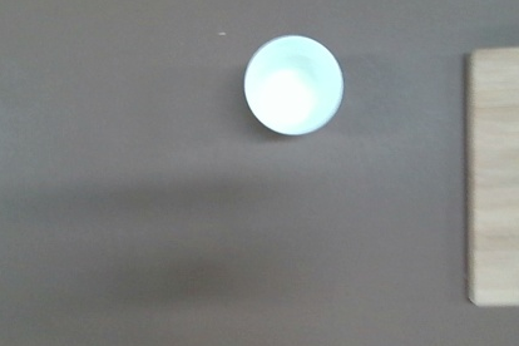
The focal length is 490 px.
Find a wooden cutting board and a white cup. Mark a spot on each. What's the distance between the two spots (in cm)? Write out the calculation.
Wooden cutting board: at (515, 82), depth ≈ 43.9 cm
White cup: at (292, 78), depth ≈ 42.9 cm
Gap across the image ≈ 20.4 cm
Depth gap = 43.9 − 42.9 = 1.0 cm
Total distance = √(gap across the image² + depth gap²) = √(20.4² + 1.0²) = 20.4 cm
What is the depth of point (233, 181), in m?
0.479
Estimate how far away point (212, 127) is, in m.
0.474
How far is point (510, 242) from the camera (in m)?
0.455
